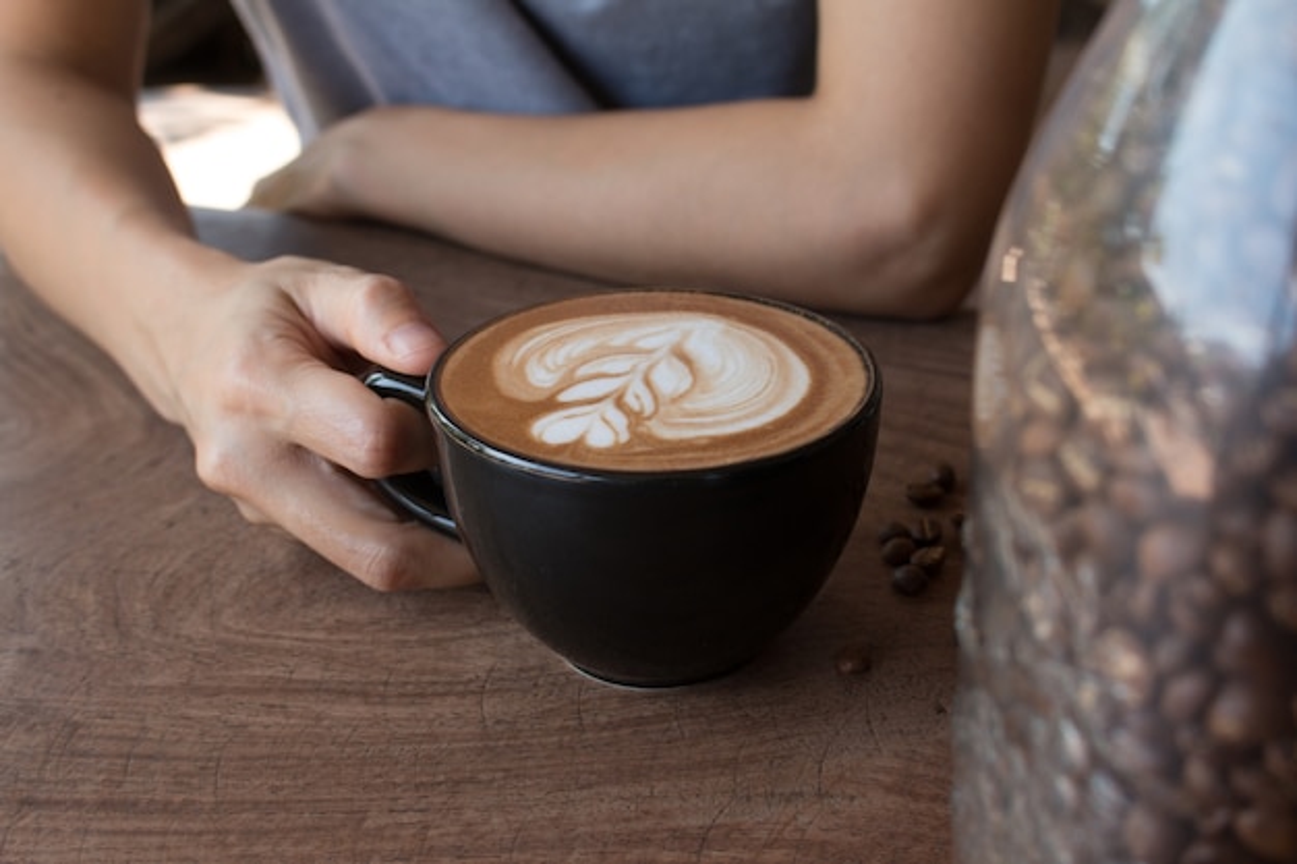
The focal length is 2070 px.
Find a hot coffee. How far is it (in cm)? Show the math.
Pixel: (651, 382)
Endpoints: (436, 386), (867, 378)
Span in pixels = √((867 - 436)² + (386 - 378)²) = 431 px
True span ≈ 9.7 cm
Distance = focal length · true span / span in pixels = 2070 · 9.7 / 431 = 46.6 cm
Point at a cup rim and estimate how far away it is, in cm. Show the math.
Pixel: (664, 473)
Endpoints: (431, 419), (879, 390)
Span in pixels = √((879 - 431)² + (419 - 390)²) = 449 px
True span ≈ 9.6 cm
Distance = focal length · true span / span in pixels = 2070 · 9.6 / 449 = 44.3 cm
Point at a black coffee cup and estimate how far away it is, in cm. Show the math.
Pixel: (649, 514)
Endpoints: (384, 485), (865, 485)
Span in pixels = 865 - 384 = 481 px
True span ≈ 10.2 cm
Distance = focal length · true span / span in pixels = 2070 · 10.2 / 481 = 43.9 cm
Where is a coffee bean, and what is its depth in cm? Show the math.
Pixel: (1248, 713)
Endpoints: (1208, 715), (1287, 713)
Span in pixels = √((1287 - 1208)² + (715 - 713)²) = 79 px
True span ≈ 1.2 cm
Distance = focal length · true span / span in pixels = 2070 · 1.2 / 79 = 31.4 cm
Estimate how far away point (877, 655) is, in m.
0.486
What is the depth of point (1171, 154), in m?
0.318
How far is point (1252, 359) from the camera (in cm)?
31.1
